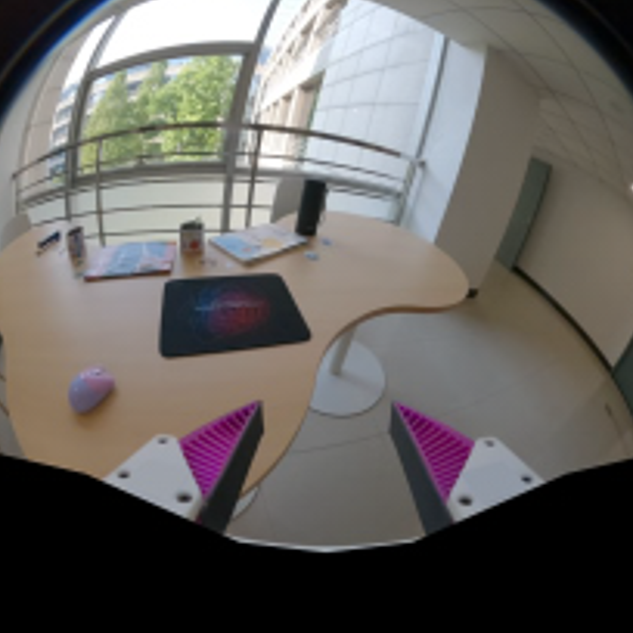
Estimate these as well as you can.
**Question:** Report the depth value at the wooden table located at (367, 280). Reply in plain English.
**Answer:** The depth is 30.8 inches.

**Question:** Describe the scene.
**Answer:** A curved, light wood table stands beside large windows with a metal railing, and holds a few everyday items such as magazines and cups. Trees and buildings can be seen outside, and a tiled floor stretches away to the right. Two gripper fingers with magenta ribbed insides reach in from the bottom.

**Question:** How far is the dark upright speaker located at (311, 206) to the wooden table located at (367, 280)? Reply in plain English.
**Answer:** Estimated: 13.5 inches.

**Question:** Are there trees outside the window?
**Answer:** Yes, green trees.

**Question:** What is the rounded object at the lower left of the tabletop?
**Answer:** A computer mouse.

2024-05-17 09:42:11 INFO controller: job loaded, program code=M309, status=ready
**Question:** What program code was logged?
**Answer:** The logged program code was M309.

